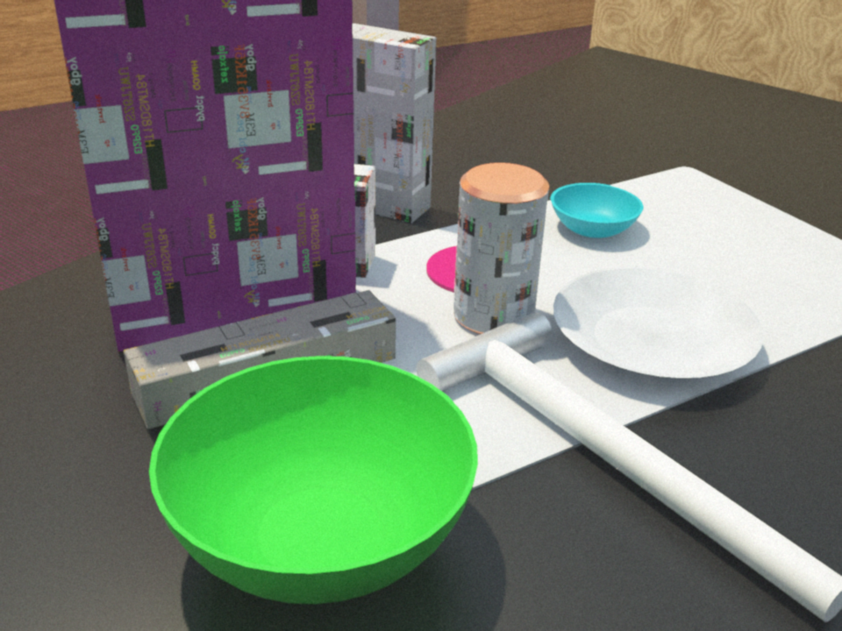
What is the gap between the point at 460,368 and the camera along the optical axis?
0.652 meters

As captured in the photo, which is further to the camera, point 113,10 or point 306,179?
point 306,179

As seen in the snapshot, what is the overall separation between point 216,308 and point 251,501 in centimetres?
19.7

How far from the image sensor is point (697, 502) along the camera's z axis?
539 millimetres

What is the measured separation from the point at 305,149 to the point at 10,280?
6.013 ft

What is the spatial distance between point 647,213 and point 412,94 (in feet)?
0.889

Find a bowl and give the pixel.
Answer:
[314, 477]

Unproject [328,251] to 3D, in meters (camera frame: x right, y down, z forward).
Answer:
(-0.071, -0.049, 0.709)

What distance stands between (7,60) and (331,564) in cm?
313.9

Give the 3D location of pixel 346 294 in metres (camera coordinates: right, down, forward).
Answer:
(-0.060, -0.017, 0.735)

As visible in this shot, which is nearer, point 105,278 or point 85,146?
point 85,146

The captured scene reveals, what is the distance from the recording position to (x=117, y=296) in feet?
2.188

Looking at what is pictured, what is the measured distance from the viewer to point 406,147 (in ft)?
2.794

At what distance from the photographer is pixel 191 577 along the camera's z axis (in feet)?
1.681

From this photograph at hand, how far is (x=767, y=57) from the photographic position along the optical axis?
1.269 metres

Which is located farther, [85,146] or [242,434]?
[85,146]

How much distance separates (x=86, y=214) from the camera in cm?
255.8

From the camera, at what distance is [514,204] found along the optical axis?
657 mm
